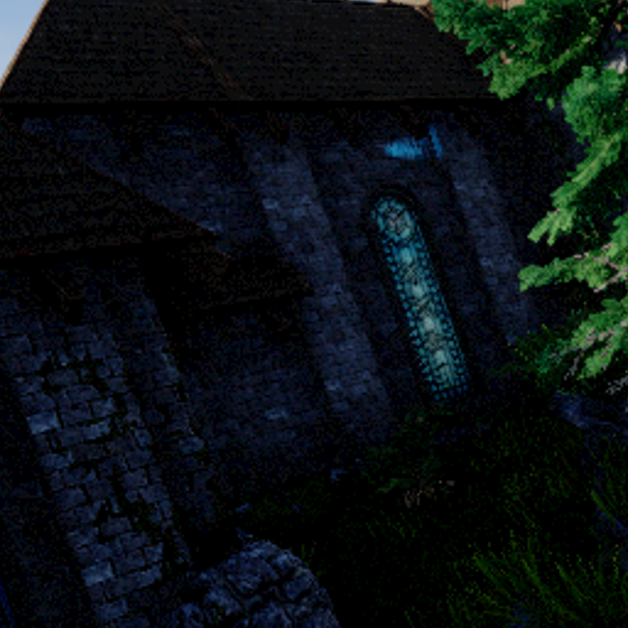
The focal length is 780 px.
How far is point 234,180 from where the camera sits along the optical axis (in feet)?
43.7

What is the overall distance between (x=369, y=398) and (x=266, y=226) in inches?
123

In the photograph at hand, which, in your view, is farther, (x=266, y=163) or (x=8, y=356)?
(x=266, y=163)

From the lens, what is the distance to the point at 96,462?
7.92 metres

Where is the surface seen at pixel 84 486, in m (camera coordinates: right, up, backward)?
(-2.10, -1.68, -7.80)

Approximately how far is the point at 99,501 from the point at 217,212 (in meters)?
6.19

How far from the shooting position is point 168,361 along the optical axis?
8743 mm

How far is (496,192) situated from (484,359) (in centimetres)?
334

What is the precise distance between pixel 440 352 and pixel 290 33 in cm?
633

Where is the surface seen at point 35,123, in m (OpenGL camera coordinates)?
(-3.54, 2.37, -12.12)

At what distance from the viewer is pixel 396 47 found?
1634 centimetres

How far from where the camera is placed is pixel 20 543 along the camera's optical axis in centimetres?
751

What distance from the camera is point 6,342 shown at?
26.3ft

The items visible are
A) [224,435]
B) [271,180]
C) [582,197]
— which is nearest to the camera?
[582,197]

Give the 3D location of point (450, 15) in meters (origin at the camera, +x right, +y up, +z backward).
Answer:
(1.46, 2.94, -8.53)

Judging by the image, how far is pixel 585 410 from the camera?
26.7 feet

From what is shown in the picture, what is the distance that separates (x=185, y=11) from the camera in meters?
15.3

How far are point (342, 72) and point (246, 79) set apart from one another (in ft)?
6.37

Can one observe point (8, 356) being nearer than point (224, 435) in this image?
Yes

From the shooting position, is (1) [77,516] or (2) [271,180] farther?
(2) [271,180]

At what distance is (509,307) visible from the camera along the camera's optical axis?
48.0ft

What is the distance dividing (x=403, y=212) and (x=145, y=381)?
24.0ft

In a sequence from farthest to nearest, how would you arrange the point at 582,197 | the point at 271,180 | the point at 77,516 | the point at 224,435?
the point at 271,180
the point at 224,435
the point at 582,197
the point at 77,516
